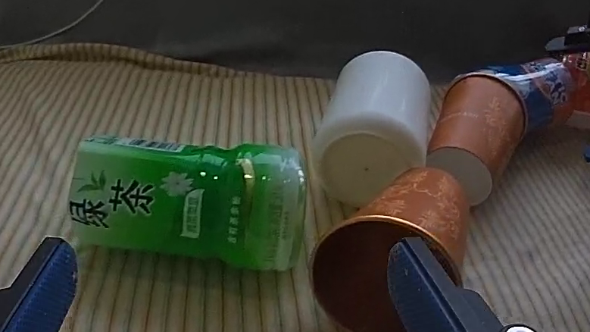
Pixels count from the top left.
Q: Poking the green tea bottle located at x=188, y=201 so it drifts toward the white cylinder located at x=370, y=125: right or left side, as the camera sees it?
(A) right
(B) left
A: (B)
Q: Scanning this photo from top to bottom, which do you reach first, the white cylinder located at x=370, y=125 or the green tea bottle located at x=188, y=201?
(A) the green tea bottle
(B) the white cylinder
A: (B)
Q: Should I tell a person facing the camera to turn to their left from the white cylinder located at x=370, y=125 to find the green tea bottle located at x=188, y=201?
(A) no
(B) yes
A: (A)
